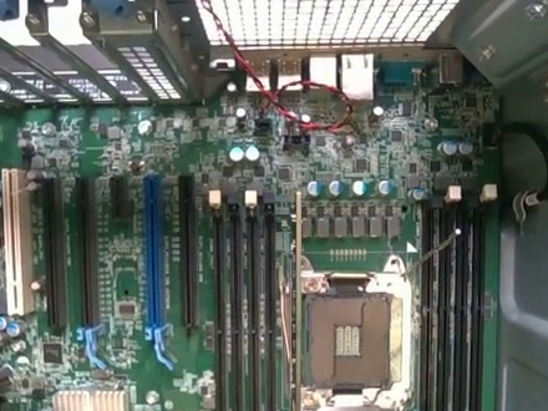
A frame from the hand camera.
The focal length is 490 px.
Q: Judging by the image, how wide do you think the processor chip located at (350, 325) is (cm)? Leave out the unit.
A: 4.9
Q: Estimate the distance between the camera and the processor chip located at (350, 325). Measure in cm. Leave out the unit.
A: 30.2
